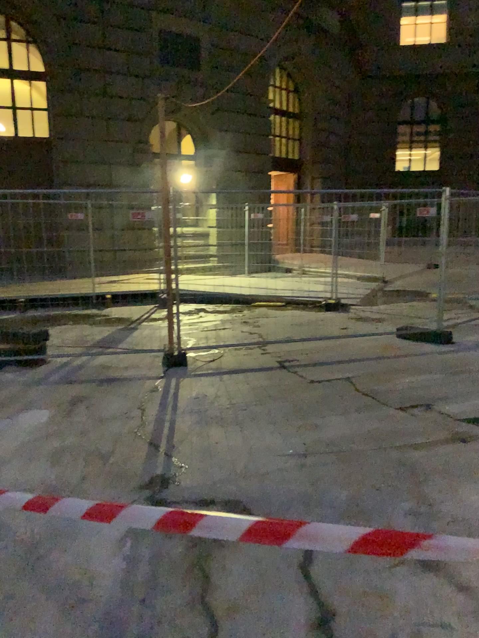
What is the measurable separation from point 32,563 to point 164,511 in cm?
176

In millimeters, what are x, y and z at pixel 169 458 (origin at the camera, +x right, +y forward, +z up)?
(-463, 3568, -987)

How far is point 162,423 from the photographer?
422 cm

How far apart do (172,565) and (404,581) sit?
40.1 inches

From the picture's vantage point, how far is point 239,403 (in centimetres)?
472

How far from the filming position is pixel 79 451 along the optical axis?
12.2 ft

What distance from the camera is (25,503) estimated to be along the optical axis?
126cm

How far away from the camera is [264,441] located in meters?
3.86

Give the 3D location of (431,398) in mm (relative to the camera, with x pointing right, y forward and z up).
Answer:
(1735, 4766, -780)

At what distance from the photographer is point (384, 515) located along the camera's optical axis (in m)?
2.85

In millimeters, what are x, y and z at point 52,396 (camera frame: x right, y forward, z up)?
(-1719, 4902, -779)

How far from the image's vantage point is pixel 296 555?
2.49 meters

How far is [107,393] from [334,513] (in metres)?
2.73

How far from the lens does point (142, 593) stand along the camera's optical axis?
7.32 ft

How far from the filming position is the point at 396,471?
3.34 metres

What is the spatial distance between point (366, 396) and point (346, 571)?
2700mm

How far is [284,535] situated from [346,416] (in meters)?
3.61
